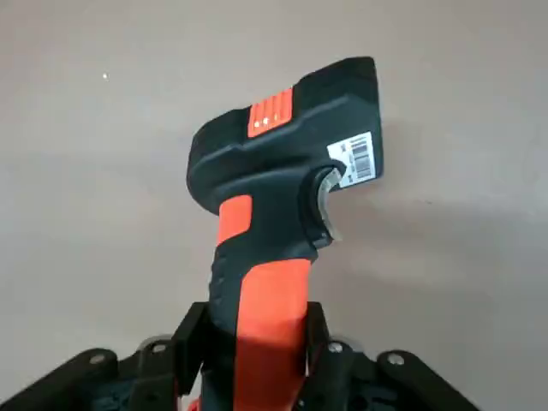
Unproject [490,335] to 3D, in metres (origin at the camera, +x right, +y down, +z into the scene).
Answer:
(0.163, 0.095, 0.250)

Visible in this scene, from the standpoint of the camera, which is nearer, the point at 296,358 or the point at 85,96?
the point at 296,358

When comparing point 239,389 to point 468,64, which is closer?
point 239,389

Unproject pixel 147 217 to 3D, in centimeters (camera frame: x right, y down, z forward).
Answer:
(-10.5, 0.6, 27.2)

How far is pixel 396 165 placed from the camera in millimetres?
245

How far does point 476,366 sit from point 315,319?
0.667 ft

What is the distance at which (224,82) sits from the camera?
25.3cm

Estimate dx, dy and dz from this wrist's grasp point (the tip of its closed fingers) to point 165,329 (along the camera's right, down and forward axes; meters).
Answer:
(-0.085, 0.050, 0.124)

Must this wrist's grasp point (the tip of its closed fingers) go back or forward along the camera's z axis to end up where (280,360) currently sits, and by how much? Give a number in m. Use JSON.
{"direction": "back", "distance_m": 0.038}

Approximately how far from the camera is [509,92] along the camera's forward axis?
0.758 ft

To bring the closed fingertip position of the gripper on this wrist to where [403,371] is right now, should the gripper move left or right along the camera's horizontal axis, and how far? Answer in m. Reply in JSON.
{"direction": "right", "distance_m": 0.045}

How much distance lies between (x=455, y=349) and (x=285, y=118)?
236 mm

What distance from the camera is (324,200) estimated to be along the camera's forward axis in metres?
0.133

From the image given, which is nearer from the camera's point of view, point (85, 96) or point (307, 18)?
point (307, 18)

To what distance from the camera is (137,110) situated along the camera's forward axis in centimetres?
26.4

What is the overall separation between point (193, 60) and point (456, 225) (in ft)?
0.771

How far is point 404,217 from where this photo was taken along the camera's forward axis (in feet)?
0.814

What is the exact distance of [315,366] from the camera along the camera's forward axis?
0.096m

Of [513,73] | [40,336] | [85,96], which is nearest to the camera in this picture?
[513,73]

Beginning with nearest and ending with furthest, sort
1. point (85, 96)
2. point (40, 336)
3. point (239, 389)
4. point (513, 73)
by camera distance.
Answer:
1. point (239, 389)
2. point (513, 73)
3. point (85, 96)
4. point (40, 336)

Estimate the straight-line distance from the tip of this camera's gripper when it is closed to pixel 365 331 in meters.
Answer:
0.139

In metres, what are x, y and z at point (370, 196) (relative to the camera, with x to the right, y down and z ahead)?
(0.071, -0.010, 0.250)

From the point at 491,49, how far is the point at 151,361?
278 mm

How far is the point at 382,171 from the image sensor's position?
0.144 meters

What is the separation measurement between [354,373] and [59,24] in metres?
0.324

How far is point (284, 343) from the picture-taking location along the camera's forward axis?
119 millimetres

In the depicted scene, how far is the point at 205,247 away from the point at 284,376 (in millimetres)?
165
